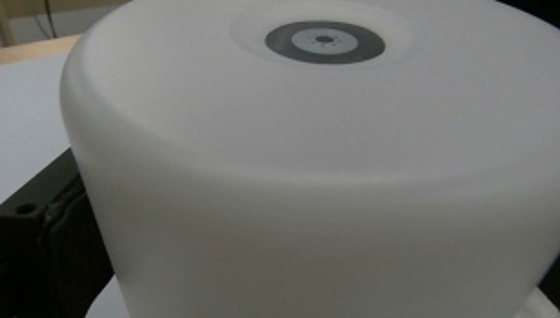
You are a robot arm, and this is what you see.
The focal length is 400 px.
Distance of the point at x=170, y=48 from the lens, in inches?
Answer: 2
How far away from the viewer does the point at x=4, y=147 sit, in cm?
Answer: 25
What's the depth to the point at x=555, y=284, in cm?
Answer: 8
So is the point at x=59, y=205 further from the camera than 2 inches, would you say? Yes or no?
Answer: yes
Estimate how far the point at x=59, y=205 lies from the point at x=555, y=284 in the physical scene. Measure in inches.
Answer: 4
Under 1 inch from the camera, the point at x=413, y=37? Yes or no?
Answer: no
